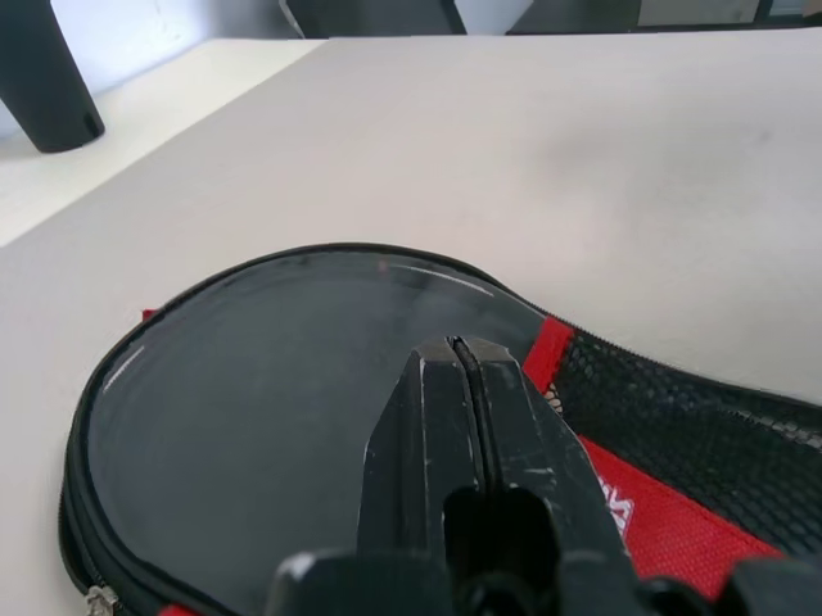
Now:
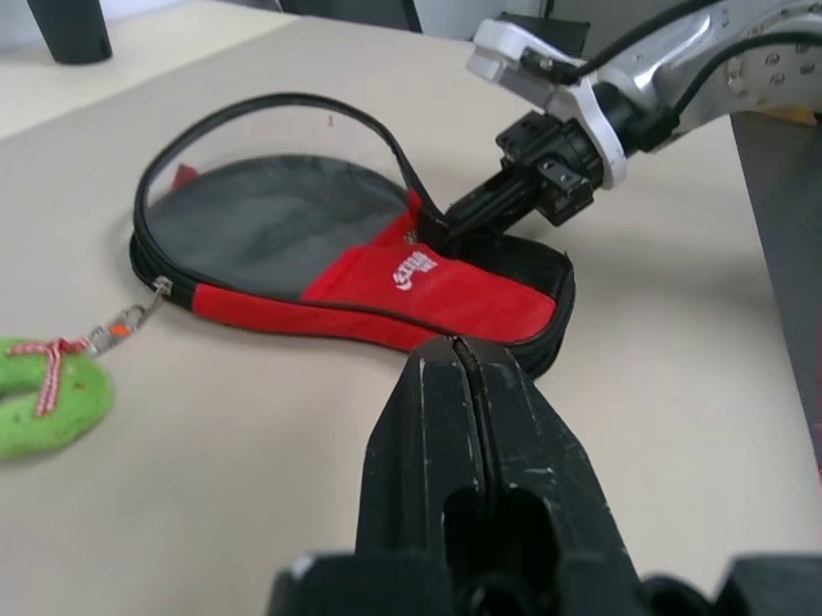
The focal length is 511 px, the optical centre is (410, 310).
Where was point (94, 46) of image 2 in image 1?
[80, 126]
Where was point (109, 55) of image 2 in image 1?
[101, 132]
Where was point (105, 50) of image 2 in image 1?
[95, 128]
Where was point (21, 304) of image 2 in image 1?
out of view
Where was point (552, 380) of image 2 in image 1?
out of view
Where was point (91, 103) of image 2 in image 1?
[67, 205]
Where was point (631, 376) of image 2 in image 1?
out of view
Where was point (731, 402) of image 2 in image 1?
out of view
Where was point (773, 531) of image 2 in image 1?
out of view
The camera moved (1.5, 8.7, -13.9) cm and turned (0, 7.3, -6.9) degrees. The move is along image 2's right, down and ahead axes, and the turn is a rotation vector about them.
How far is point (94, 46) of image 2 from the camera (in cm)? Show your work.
Same point in image 1: (80, 126)
Lens distortion: small
Corrected for the turn = (80, 126) rotated by (0, -7.3, 6.9) degrees = (7, 62)
Shift in x = 7 − 94 = -87 px
Pixels from centre = 7 − 410 = -403 px
Depth = (focal length × move right − pixels from centre × move ahead) ÷ shift = (511 × 1.5 − (-403) × (-13.9)) ÷ (-87) = (766.5 − 5601.7) ÷ (-87) = -4835.2 ÷ (-87) = 55.6 cm
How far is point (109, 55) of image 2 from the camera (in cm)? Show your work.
Same point in image 1: (101, 132)
Lens distortion: small
Corrected for the turn = (101, 132) rotated by (0, -7.3, 6.9) degrees = (31, 73)
Shift in x = 31 − 109 = -78 px
Pixels from centre = 31 − 410 = -379 px
Depth = (focal length × move right − pixels from centre × move ahead) ÷ shift = (511 × 1.5 − (-379) × (-13.9)) ÷ (-78) = (766.5 − 5268.1) ÷ (-78) = -4501.6 ÷ (-78) = 57.7 cm
